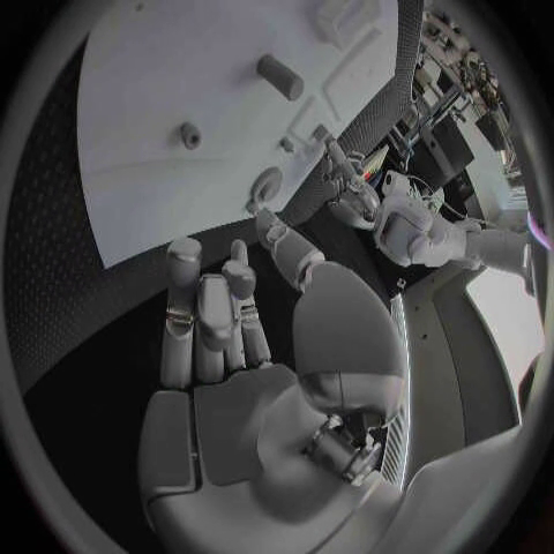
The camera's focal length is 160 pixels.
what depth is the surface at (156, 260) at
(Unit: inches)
8.0 inches

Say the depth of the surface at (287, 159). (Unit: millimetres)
230 millimetres

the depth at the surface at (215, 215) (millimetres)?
221 millimetres

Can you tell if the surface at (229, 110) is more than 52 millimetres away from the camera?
yes

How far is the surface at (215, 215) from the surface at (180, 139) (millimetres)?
132 millimetres

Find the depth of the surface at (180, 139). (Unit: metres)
0.090 metres

